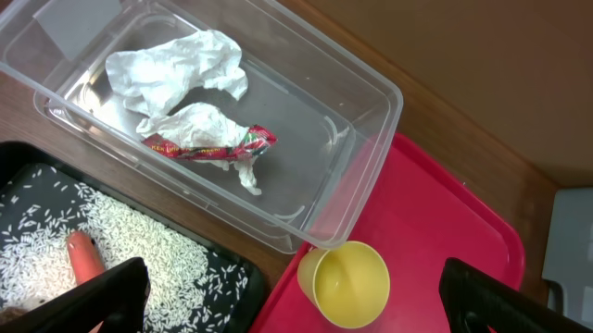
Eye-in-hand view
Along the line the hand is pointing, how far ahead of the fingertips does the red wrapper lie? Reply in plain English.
About 21.2 cm along the axis.
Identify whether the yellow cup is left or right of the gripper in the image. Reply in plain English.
That's right.
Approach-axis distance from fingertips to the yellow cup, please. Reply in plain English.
Approx. 17.3 cm.
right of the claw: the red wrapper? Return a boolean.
false
